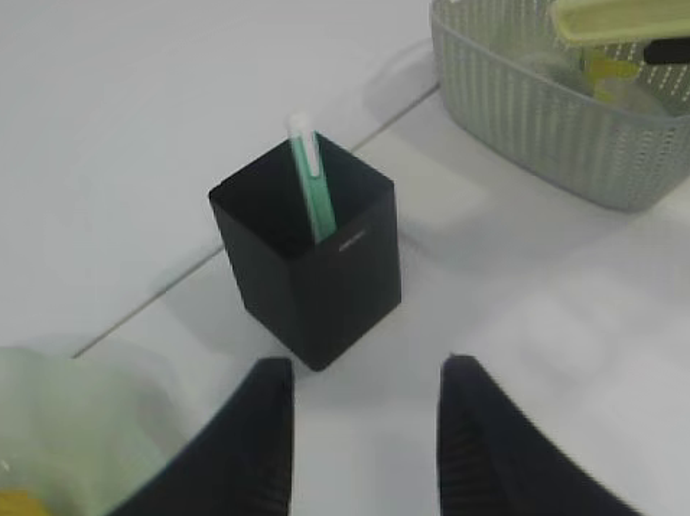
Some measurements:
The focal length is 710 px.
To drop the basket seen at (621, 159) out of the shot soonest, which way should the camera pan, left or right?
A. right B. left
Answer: B
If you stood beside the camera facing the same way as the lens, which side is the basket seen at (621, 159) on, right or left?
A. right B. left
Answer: A
